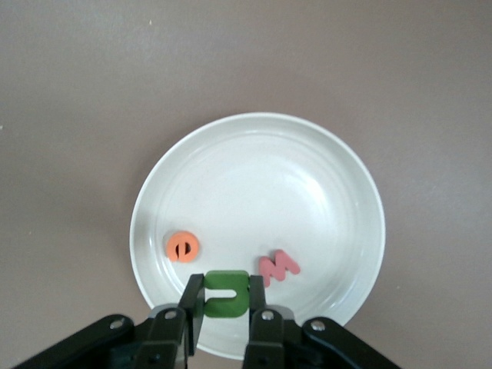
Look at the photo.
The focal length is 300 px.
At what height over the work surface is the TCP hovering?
91 mm

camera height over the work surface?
246 mm

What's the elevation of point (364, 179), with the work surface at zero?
23 mm

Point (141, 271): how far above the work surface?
22 mm

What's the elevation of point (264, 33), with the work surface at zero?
0 mm

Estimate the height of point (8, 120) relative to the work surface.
0 mm

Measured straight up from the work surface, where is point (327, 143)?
20 mm

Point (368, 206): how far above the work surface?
20 mm

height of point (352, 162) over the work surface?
24 mm

